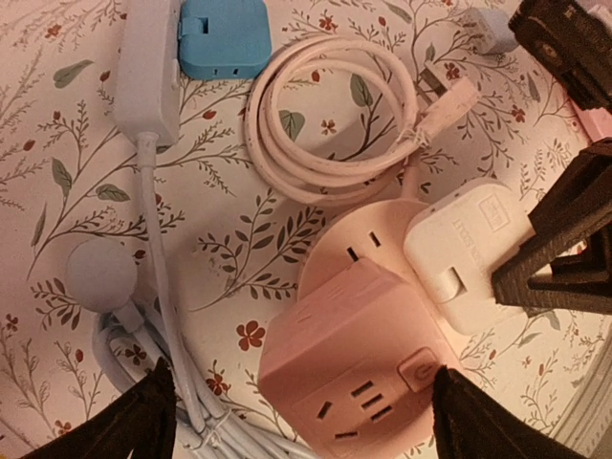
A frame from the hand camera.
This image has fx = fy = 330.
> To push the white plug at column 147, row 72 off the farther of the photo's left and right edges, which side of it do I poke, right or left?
Left
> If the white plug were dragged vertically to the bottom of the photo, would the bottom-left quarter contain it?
Yes
